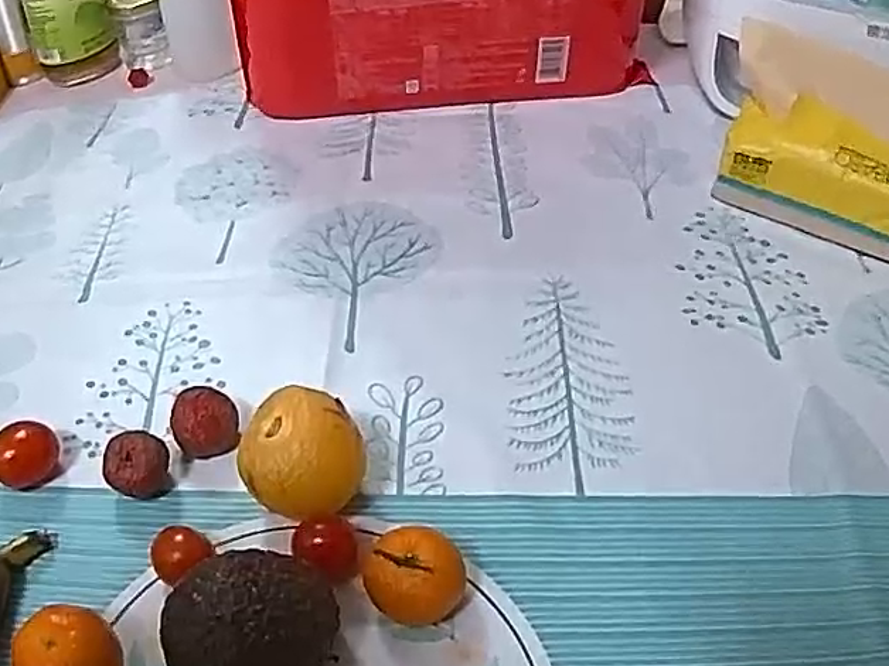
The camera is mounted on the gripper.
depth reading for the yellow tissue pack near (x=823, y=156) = 45.9 centimetres
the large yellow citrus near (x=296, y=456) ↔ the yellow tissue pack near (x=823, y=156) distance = 35.5 centimetres
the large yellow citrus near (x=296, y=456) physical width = 5.3 centimetres
